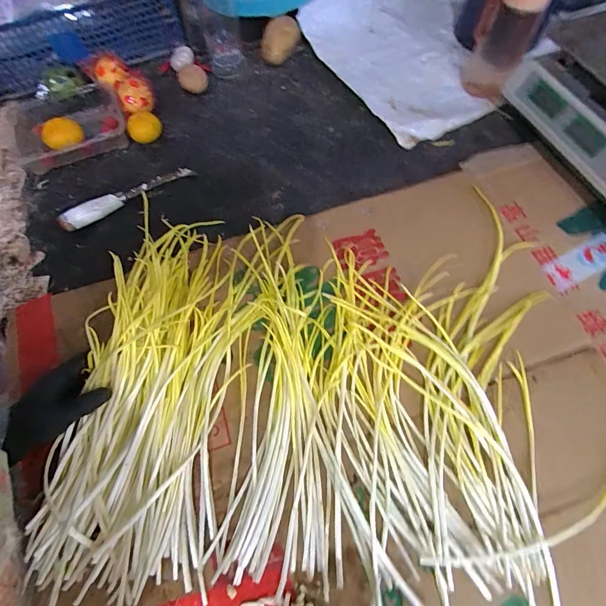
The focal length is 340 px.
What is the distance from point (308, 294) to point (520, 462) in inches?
11.64

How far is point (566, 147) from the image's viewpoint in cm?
45.2

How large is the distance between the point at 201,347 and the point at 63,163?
0.42 m

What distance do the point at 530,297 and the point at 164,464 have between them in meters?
0.46

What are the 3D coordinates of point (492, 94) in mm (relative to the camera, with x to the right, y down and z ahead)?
(313, -345, 555)

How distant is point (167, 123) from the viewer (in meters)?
0.58

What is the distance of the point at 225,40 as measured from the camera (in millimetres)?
642

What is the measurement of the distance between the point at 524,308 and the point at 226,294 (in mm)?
365

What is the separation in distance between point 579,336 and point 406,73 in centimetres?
51.8

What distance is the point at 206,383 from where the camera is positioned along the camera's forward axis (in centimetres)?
38.9

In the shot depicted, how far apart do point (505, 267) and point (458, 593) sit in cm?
34.9

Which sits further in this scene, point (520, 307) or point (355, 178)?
point (355, 178)

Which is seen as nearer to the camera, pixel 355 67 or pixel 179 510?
pixel 179 510

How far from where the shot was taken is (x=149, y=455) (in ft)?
1.17

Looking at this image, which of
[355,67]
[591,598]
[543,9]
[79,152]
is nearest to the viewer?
[591,598]

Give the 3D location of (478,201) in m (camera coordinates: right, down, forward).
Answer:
(0.235, -0.136, 0.450)

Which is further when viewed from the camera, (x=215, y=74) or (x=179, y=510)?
(x=215, y=74)

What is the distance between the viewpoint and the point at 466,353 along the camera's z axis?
38.4cm

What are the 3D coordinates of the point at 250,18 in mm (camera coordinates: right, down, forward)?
(-95, -516, 609)

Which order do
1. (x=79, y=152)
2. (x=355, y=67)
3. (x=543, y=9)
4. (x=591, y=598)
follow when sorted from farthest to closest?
(x=355, y=67)
(x=79, y=152)
(x=543, y=9)
(x=591, y=598)

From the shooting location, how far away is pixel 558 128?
45.9 cm

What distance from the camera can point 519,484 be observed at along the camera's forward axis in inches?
12.81

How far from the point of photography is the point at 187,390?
0.39m
